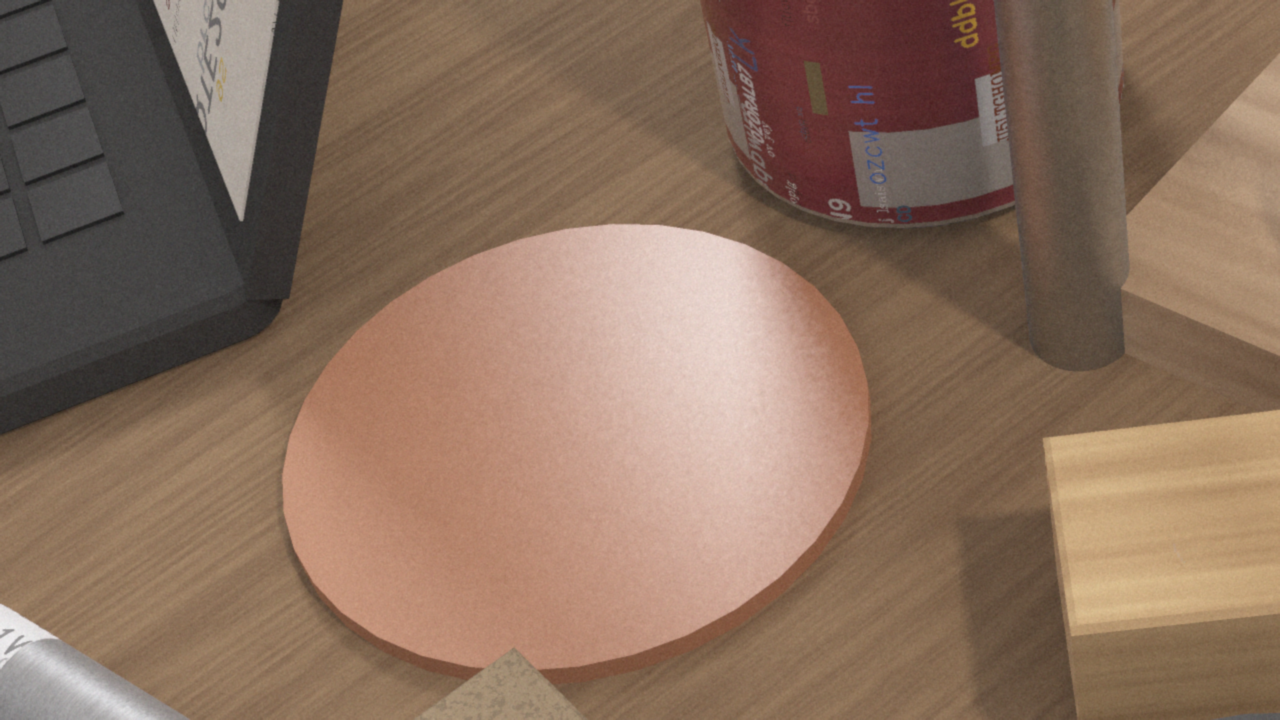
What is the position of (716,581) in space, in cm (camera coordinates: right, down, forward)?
(1.2, 3.5, 40.5)

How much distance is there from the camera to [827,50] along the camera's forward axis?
1.403 ft

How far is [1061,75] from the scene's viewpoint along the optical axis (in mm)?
382

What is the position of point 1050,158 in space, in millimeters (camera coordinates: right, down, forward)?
(63, -31, 394)

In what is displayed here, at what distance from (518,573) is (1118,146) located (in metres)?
0.117

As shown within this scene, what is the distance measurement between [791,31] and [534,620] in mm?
107

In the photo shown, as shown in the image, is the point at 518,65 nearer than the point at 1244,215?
No

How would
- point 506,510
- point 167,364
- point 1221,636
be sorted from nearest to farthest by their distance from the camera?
point 1221,636 < point 506,510 < point 167,364

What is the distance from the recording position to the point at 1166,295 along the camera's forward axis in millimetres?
415

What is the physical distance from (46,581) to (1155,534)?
191 millimetres

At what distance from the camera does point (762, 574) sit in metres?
0.404

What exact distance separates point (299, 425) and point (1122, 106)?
0.160 metres

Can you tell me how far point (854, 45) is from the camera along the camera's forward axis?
0.425 meters

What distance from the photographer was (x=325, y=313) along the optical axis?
471 mm

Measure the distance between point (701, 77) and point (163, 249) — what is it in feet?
0.356

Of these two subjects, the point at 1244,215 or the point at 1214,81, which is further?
the point at 1214,81

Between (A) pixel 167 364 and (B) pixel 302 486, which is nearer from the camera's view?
(B) pixel 302 486

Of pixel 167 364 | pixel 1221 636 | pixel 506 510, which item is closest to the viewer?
pixel 1221 636

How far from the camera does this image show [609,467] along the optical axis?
0.426m

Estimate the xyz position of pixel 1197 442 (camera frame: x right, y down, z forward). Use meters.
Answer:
(0.080, 0.012, 0.368)

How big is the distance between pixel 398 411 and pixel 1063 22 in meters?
0.137

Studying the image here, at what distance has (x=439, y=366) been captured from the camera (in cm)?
45.0

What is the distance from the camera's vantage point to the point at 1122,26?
48.6 cm
